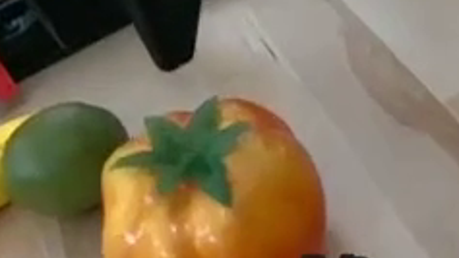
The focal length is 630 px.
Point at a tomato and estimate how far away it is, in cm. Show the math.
Location: (214, 185)
Opposite edges: (103, 205), (324, 205)
Span in the image = 324 - 103 = 221 px
Real span: about 7.5 cm
Distance from the camera = focal length * real span / span in the image = 630 * 7.5 / 221 = 21.4 cm
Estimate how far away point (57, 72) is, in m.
0.37
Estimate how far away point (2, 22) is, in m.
0.39
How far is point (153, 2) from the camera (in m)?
0.17
